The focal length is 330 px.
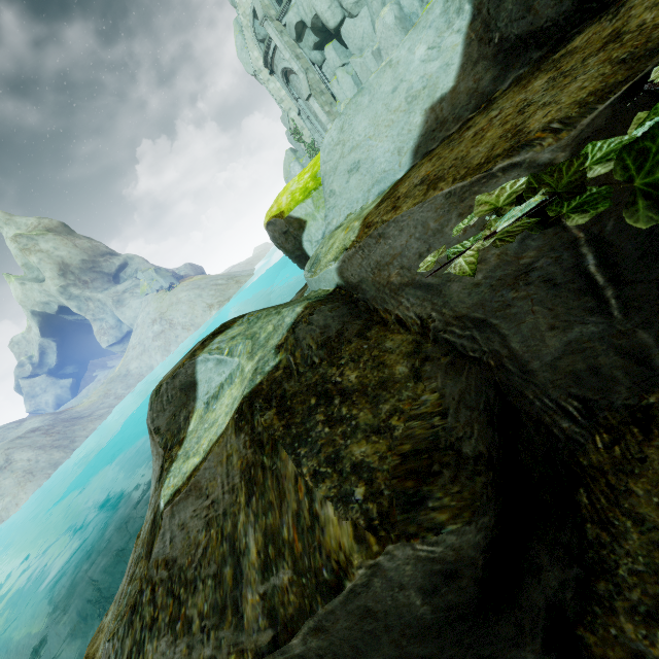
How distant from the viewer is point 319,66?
29094mm

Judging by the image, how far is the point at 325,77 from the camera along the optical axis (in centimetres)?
2939

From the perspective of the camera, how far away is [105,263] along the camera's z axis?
55375mm

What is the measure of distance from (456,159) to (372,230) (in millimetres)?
711

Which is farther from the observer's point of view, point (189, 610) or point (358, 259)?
point (358, 259)

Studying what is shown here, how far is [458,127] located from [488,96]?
26 centimetres

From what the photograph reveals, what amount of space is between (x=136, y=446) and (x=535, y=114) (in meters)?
32.3

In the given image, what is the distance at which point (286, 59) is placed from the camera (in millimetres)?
28562

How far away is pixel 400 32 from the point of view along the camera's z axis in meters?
20.7

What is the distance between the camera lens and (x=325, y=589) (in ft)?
4.27

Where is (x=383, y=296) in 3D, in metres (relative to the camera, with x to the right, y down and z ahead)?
(0.39, -0.24, 2.39)

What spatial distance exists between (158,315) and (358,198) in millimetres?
47813

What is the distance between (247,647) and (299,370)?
142 centimetres

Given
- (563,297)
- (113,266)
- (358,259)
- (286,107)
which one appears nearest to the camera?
(563,297)

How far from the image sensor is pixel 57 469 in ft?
88.6

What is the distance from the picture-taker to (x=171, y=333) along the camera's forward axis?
140 ft

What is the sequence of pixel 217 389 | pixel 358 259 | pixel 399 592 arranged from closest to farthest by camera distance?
1. pixel 399 592
2. pixel 358 259
3. pixel 217 389

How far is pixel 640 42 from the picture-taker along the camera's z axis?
137cm

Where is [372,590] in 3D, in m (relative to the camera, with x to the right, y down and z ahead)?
(0.16, 0.97, 1.23)

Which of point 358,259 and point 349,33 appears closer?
point 358,259

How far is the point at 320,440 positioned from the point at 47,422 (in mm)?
45307

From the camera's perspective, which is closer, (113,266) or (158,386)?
(158,386)

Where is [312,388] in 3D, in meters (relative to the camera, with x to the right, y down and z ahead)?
(-0.11, 0.38, 2.12)
